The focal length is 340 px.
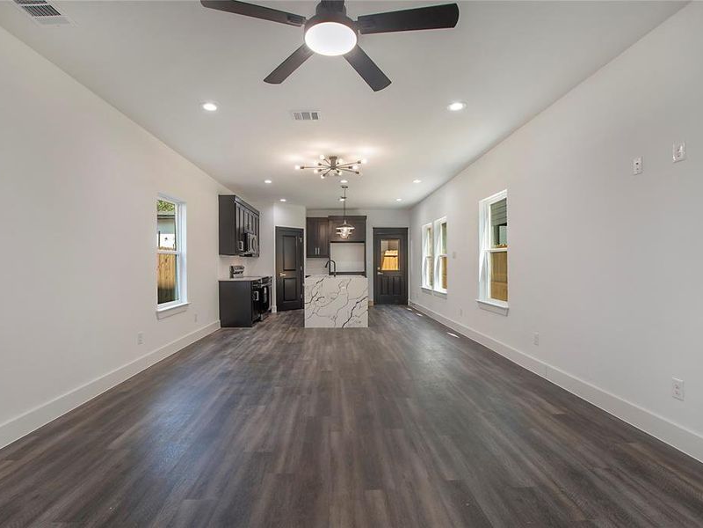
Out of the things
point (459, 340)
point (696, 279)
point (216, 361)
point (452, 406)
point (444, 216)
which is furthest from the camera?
point (444, 216)

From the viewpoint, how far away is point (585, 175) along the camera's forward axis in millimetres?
2919

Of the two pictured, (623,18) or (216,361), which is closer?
(623,18)

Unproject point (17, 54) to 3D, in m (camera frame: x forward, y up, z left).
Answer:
(2.27, 1.44, 2.30)

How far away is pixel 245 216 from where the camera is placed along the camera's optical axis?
693 centimetres

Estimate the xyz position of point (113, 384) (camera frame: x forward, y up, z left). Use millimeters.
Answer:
(3203, -1154, 2293)

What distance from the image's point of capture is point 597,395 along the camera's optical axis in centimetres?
277

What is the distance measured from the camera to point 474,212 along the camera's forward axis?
5.19m

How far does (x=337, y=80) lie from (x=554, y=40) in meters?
1.57

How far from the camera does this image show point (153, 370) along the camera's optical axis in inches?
147

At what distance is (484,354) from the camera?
14.4 feet

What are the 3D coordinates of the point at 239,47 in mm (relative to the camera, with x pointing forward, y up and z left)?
(2370, 1525, 795)

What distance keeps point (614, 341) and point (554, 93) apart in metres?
2.19

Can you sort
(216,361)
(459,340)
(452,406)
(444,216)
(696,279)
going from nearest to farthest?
1. (696,279)
2. (452,406)
3. (216,361)
4. (459,340)
5. (444,216)

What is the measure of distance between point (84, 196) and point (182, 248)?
211 centimetres

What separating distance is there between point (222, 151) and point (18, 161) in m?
2.46

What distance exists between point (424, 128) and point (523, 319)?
2415mm

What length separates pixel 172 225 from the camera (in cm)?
491

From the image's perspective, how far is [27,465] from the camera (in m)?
1.93

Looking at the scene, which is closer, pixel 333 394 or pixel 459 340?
pixel 333 394

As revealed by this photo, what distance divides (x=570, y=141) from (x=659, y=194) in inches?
41.2

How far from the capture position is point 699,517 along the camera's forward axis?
157cm

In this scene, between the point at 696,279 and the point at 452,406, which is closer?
the point at 696,279
